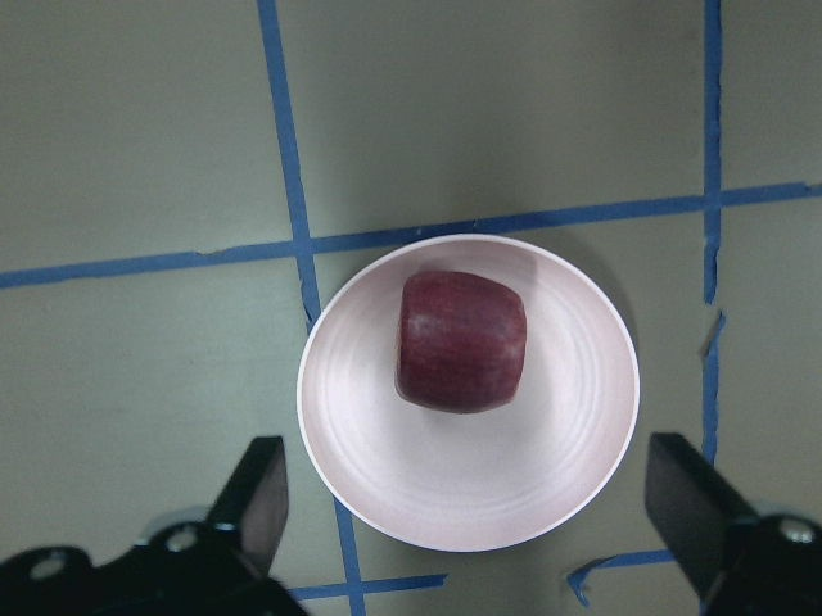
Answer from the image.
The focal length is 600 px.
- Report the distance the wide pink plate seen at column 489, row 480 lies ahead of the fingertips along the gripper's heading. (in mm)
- 205 millimeters
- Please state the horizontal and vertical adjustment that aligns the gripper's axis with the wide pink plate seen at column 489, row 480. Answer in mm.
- right: 28 millimeters, down: 117 millimeters
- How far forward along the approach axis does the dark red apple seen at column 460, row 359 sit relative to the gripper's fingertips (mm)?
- 130 millimeters
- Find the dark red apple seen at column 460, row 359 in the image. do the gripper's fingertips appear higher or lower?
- lower
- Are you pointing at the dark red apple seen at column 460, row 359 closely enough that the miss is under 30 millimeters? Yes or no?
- yes
